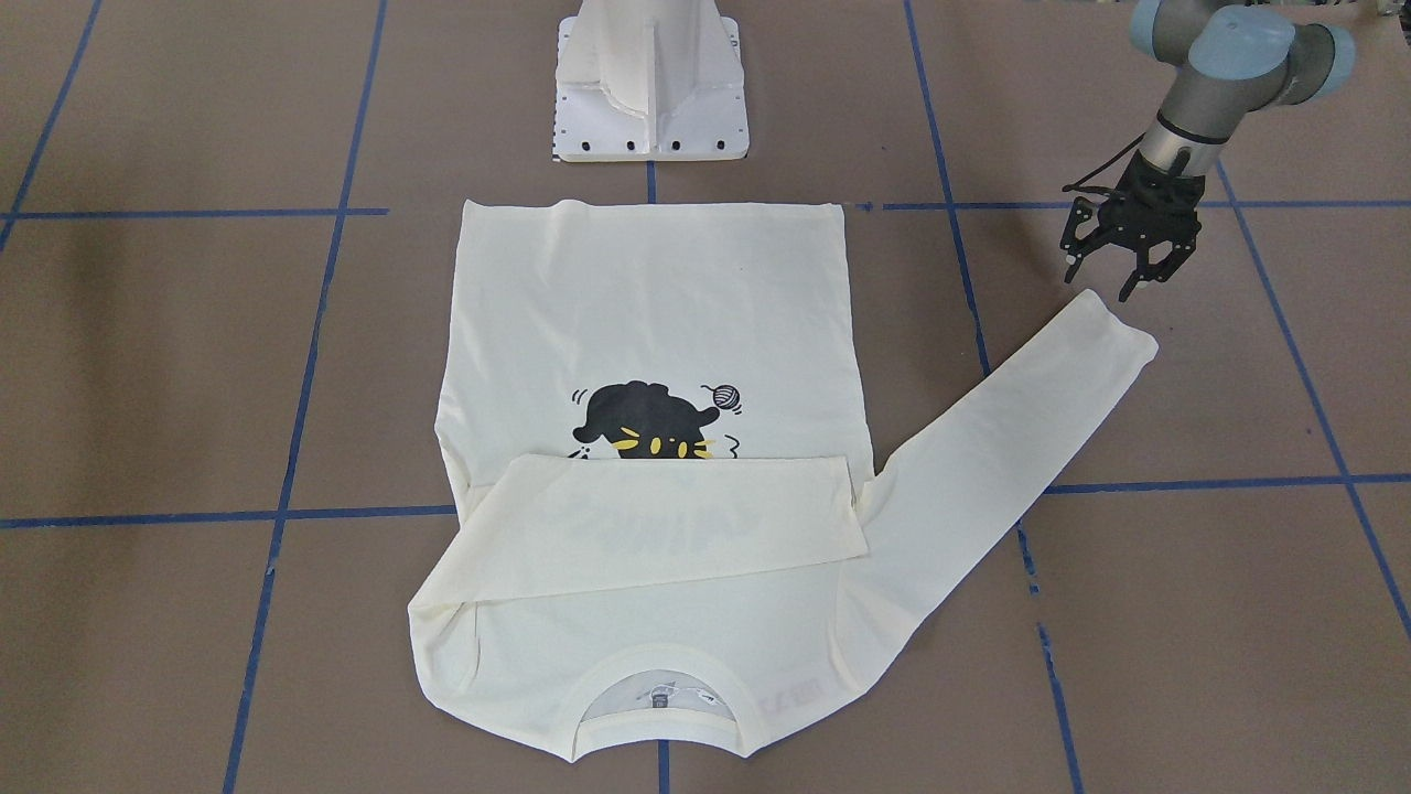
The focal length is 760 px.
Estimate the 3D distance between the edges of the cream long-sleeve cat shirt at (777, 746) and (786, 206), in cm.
64.6
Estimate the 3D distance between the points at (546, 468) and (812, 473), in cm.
29.4
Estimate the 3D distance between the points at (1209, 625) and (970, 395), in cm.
34.3
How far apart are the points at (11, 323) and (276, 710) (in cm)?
57.3
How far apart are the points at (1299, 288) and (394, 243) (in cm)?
117.7
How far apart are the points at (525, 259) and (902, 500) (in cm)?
54.1
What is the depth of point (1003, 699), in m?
0.758
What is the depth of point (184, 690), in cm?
73.1
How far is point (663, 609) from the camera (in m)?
0.782
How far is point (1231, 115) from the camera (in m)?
0.749
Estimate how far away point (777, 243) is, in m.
0.983
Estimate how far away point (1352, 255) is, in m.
1.019
